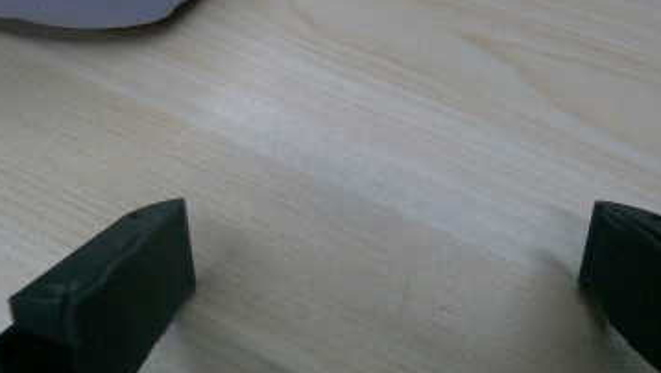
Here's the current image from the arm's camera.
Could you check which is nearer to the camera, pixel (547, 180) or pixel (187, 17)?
pixel (547, 180)
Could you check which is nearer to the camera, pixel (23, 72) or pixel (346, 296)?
pixel (346, 296)
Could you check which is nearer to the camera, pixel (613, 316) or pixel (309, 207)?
pixel (613, 316)
